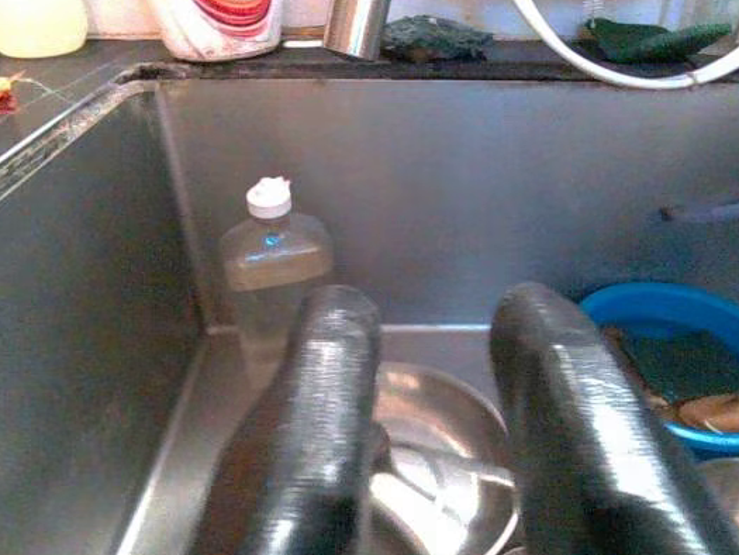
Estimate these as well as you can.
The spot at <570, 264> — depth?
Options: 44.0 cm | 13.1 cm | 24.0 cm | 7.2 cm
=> 44.0 cm
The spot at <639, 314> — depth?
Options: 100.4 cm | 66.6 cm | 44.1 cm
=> 44.1 cm
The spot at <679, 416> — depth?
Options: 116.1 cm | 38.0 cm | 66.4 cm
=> 38.0 cm
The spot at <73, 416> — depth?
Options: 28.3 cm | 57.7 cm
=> 28.3 cm
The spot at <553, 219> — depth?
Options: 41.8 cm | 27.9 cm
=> 41.8 cm
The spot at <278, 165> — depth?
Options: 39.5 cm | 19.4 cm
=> 39.5 cm
